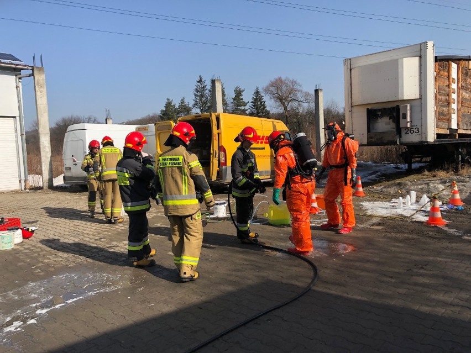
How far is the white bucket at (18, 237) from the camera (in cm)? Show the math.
Endpoints: (18, 229), (18, 243)
True span ≈ 27.5 cm
Span in pixels = 243 − 229 = 14 px
Focal length ≈ 360 px
Distance = focal length × true span ÷ span in pixels = 360 × 27.5 ÷ 14 = 707.1 cm
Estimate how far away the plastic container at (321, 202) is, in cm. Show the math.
Endpoints: (319, 194), (321, 209)
True span ≈ 35.2 cm
Span in pixels = √((321 − 319)² + (209 − 194)²) = 15 px
Distance = focal length × true span ÷ span in pixels = 360 × 35.2 ÷ 15 = 844.8 cm
